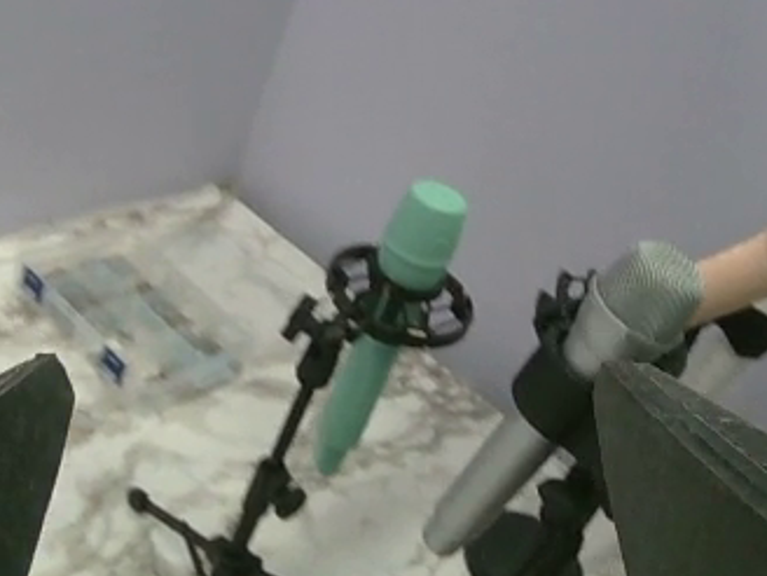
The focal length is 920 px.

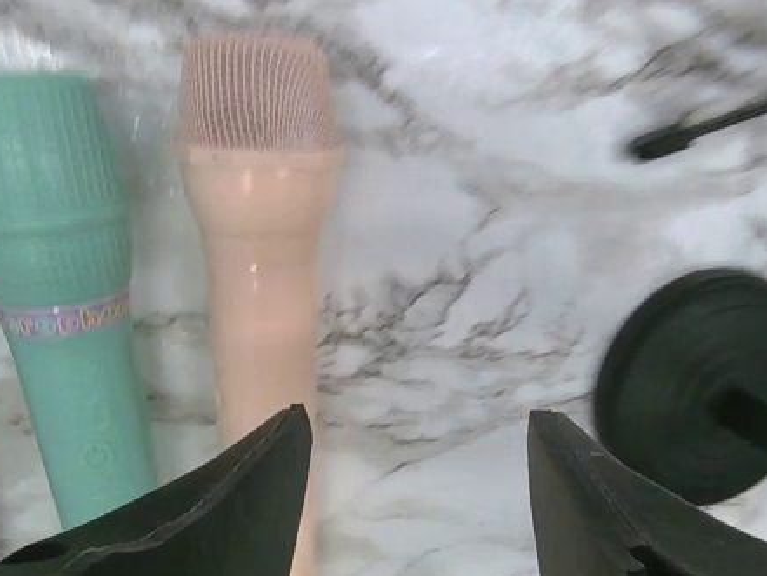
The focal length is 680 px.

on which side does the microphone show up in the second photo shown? left
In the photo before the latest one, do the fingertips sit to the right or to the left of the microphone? left
